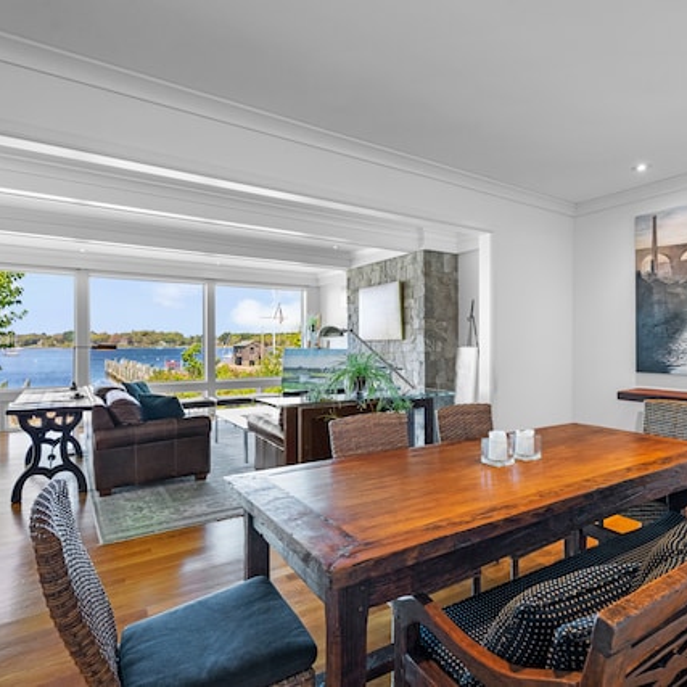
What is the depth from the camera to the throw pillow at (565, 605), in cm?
106.0
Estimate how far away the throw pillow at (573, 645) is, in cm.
98.8
